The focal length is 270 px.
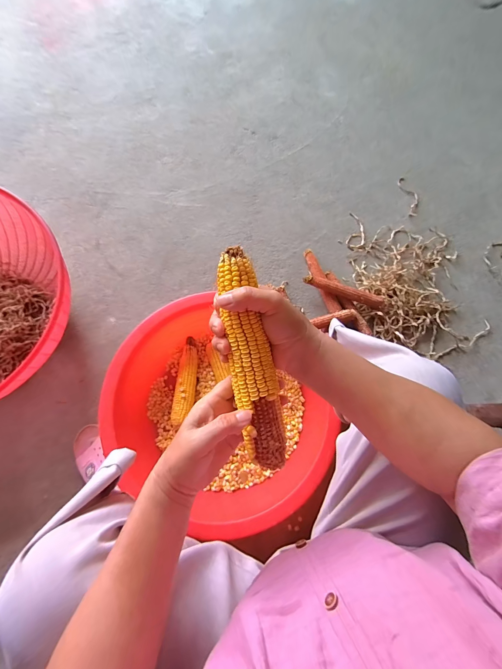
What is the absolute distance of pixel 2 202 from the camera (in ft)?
2.26

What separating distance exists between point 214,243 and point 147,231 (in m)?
0.22

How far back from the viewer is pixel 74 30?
1133 millimetres

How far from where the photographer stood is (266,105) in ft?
3.44

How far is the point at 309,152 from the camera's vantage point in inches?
39.19

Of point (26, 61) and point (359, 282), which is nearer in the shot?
point (359, 282)

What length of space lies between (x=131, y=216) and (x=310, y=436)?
2.885 ft

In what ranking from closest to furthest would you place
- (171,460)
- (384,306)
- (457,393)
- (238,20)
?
(171,460)
(457,393)
(384,306)
(238,20)

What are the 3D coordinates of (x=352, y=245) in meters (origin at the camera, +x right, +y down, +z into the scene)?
(0.334, -0.292, 0.892)

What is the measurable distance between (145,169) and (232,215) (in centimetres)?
36.3

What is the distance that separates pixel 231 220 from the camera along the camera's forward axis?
910 millimetres

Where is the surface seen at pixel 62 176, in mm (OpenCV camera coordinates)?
(-656, -550, 941)

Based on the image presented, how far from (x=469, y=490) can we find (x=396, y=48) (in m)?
1.63

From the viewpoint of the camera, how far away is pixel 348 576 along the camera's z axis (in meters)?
0.24

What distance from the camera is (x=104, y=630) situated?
8.37 inches

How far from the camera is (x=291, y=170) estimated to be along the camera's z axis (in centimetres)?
97.1

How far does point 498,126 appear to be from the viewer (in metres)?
1.04

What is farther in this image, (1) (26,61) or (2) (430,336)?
(1) (26,61)

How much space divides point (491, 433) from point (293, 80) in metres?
1.40

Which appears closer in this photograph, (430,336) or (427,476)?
(427,476)

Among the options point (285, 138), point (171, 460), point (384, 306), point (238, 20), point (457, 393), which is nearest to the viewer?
point (171, 460)

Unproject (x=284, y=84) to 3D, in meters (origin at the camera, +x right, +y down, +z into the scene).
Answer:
(0.134, -1.006, 1.089)

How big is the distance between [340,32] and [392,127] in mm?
558
